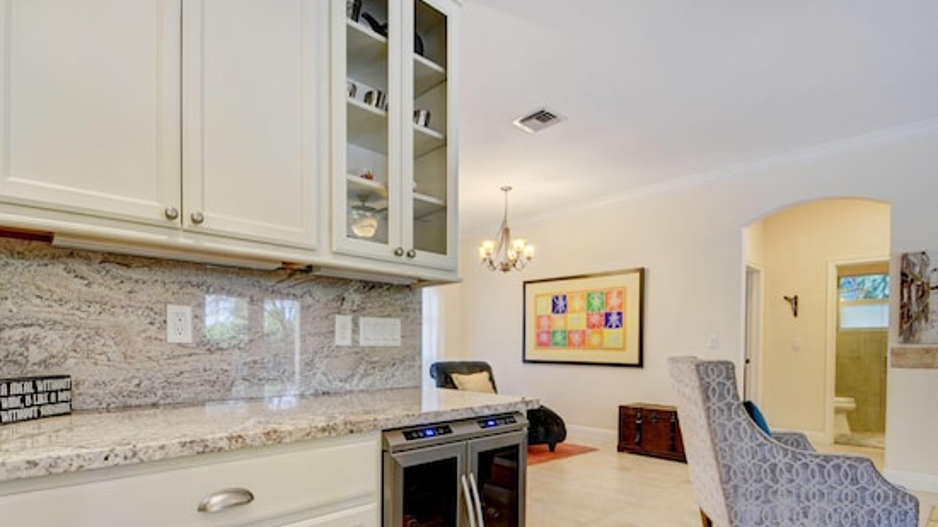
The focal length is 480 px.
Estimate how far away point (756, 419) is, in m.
2.494
